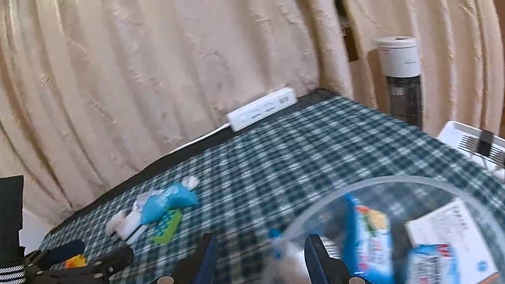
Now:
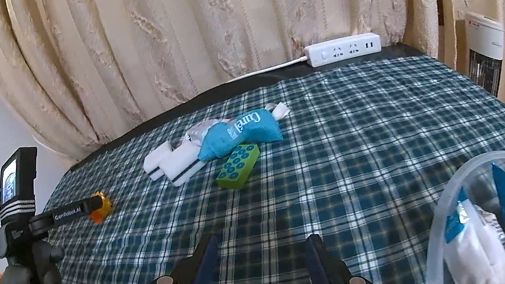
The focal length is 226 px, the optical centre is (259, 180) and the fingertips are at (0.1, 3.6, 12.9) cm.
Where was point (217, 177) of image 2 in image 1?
[153, 236]
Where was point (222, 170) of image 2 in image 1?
[156, 231]
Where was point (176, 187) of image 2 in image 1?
[128, 245]
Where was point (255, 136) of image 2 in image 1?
[177, 203]
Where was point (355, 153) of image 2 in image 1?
[244, 207]
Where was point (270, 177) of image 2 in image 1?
[186, 232]
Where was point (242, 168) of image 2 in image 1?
[167, 229]
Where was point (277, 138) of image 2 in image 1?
[193, 203]
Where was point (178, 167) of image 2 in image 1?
[129, 230]
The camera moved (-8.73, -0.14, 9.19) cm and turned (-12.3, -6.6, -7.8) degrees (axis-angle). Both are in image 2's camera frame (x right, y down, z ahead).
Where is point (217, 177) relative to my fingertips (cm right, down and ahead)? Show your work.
Same point in image 1: (153, 236)
Lens distortion: too large to triangulate
Depth by eye ~ 24.8 cm
Right of the camera = (x - centre x) * depth / focal length = (217 - 259) * 24.8 / 226 = -4.6 cm
Down from the camera = (y - centre y) * depth / focal length = (177 - 180) * 24.8 / 226 = -0.3 cm
Offset = (right, down, depth) - fingertips = (-4.6, -0.3, 24.8) - (0.1, 3.6, 12.9) = (-4.7, -3.9, 11.9) cm
Between the fingers? no
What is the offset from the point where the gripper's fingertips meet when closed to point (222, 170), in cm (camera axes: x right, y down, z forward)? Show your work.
Same point in image 1: (156, 231)
Lens distortion: too large to triangulate
Depth by eye ~ 25.6 cm
Right of the camera = (x - centre x) * depth / focal length = (222 - 259) * 25.6 / 226 = -4.2 cm
Down from the camera = (y - centre y) * depth / focal length = (170 - 180) * 25.6 / 226 = -1.1 cm
Offset = (right, down, depth) - fingertips = (-4.2, -1.1, 25.6) - (0.1, 3.6, 12.9) = (-4.3, -4.7, 12.7) cm
Between the fingers? no
